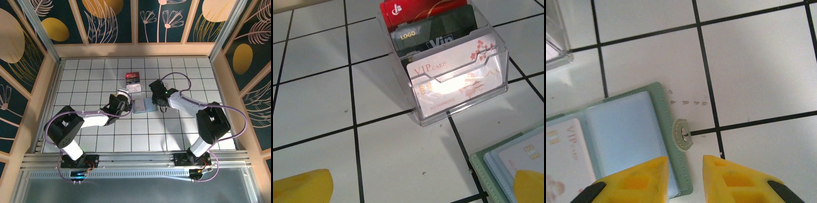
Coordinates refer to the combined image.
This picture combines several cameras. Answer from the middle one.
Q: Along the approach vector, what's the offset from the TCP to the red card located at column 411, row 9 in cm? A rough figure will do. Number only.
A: 15
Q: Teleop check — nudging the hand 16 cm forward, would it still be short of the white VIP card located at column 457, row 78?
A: No.
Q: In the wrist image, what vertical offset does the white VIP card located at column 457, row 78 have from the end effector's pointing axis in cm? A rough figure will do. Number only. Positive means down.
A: -2
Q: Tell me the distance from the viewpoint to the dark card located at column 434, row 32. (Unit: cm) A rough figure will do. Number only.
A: 19
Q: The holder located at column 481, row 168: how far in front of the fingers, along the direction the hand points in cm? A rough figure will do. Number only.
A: 5
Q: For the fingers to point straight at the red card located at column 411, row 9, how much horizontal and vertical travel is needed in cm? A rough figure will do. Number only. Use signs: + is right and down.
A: [-1, -8]
